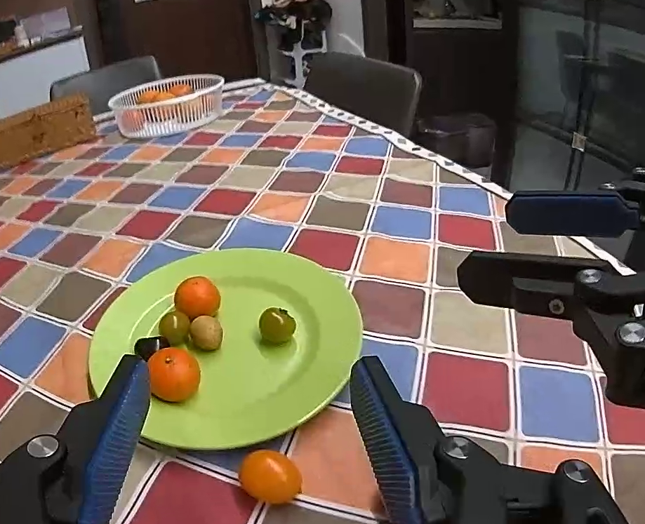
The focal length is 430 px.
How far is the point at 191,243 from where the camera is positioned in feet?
1.55

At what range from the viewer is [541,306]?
11.5 centimetres

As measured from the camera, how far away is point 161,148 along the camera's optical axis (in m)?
0.74

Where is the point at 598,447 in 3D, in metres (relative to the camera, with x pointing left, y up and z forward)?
(-0.207, -0.132, 0.247)

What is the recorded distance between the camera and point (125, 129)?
0.81 metres

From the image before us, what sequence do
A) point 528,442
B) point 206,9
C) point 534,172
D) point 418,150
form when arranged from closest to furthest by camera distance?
point 528,442 < point 418,150 < point 534,172 < point 206,9

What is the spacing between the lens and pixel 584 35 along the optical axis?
3.366ft

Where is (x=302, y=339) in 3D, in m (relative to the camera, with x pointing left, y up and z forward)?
(0.016, -0.062, 0.344)

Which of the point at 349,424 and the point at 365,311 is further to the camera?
the point at 365,311

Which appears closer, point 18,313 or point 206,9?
point 18,313

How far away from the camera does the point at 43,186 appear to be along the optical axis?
2.120 ft

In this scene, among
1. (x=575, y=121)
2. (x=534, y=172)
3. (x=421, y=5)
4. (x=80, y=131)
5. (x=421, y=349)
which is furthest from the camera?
(x=421, y=5)

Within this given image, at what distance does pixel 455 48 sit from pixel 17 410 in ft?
8.26

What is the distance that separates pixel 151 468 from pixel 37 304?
0.824 feet

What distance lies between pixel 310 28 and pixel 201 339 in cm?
209.3

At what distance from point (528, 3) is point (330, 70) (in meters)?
0.85

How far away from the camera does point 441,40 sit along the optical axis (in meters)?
2.08

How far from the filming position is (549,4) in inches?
42.49

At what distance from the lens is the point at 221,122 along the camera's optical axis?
0.85m

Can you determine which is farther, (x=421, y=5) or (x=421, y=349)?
(x=421, y=5)

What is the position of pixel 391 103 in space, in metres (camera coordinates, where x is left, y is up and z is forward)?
(-0.135, 0.288, 0.753)

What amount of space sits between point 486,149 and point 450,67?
51.0 cm

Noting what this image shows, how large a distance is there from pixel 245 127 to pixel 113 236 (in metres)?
0.41
